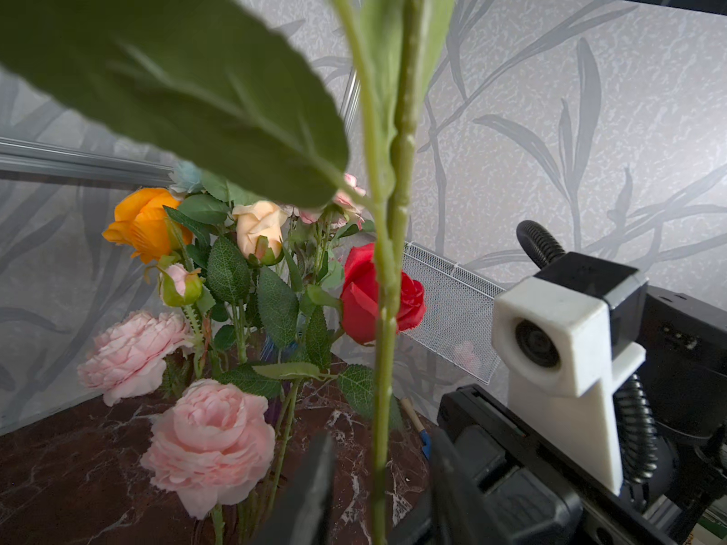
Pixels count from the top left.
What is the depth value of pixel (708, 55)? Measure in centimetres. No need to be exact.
50 cm
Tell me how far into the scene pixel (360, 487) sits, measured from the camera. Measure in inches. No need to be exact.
22 in
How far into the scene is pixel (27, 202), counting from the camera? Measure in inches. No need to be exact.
17 in
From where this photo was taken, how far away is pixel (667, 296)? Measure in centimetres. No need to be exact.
16 cm
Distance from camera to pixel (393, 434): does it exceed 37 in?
no
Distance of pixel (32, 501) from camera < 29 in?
yes
